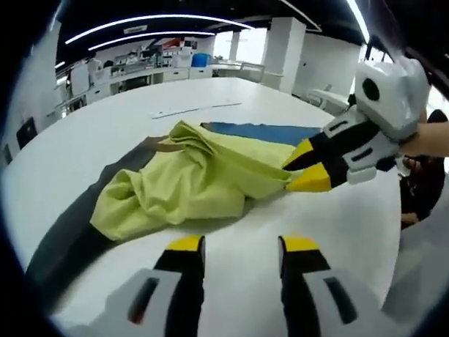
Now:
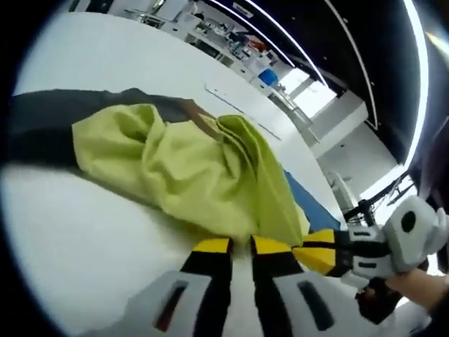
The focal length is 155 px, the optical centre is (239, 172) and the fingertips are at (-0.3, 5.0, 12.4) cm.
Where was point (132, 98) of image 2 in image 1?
[108, 173]
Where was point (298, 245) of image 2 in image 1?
[285, 182]
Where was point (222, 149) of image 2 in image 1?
[186, 153]
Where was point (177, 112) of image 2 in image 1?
[143, 155]
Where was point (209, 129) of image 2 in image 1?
[171, 146]
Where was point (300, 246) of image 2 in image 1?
[289, 181]
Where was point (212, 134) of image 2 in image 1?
[175, 148]
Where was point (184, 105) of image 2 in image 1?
[145, 145]
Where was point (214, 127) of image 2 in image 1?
[173, 142]
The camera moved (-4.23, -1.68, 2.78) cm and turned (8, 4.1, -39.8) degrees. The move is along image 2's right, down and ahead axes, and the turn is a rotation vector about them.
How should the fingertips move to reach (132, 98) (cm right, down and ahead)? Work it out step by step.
Same point in image 1: (108, 173)
Lens distortion: too large to triangulate
Estimated depth: about 14.6 cm
Right of the camera: about -13.8 cm
Down from the camera: about -9.5 cm
From the fingertips = (right, down, depth) - fingertips = (-13.8, -9.5, 14.6) - (-0.3, 5.0, 12.4) = (-13.5, -14.5, 2.2) cm
Between the fingers? no
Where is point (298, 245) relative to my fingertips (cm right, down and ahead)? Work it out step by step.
Same point in image 1: (285, 182)
Lens distortion: too large to triangulate
Estimated depth: about 13.7 cm
Right of the camera: about 6.0 cm
Down from the camera: about 7.4 cm
From the fingertips = (right, down, depth) - fingertips = (6.0, 7.4, 13.7) - (-0.3, 5.0, 12.4) = (6.3, 2.4, 1.3) cm
Between the fingers? no
